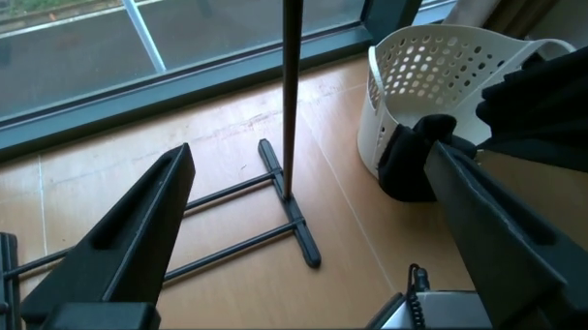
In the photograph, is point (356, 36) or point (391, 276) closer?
point (391, 276)

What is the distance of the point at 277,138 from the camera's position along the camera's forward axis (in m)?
1.020

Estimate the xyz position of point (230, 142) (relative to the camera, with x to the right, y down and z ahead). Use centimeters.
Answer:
(-20.2, -7.1, 100.2)

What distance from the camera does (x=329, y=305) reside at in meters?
0.817

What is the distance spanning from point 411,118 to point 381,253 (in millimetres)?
461

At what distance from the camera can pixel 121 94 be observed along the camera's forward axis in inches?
40.16

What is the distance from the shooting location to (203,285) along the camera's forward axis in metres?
0.829

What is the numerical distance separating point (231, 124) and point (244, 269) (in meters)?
0.456

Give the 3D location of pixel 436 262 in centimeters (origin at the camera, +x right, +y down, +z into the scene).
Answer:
(39.2, 26.9, 86.9)

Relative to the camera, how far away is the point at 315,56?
111.1cm

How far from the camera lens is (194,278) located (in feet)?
2.738

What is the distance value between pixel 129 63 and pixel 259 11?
461mm

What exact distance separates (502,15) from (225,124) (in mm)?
964

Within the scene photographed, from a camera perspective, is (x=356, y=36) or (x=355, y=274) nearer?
(x=355, y=274)

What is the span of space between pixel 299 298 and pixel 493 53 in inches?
31.82

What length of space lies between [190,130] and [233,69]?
26.5 cm

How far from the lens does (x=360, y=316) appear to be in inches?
31.67

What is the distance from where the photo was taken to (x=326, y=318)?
2.634 feet

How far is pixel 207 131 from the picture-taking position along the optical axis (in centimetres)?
101.3

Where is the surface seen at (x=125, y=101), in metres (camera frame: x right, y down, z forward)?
(-0.539, -0.205, 1.000)
